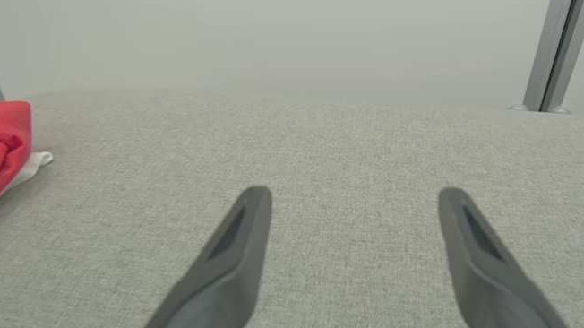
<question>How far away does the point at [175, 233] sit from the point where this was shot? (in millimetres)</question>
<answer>257 millimeters</answer>
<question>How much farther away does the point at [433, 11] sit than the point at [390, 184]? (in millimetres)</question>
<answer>335 millimeters</answer>
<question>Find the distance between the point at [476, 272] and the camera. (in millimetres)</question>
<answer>75 millimeters</answer>
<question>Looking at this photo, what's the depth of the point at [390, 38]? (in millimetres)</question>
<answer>651 millimeters</answer>
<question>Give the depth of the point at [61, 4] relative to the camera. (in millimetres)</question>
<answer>771 millimeters</answer>
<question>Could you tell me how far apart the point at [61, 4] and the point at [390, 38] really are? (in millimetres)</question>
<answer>536 millimeters</answer>
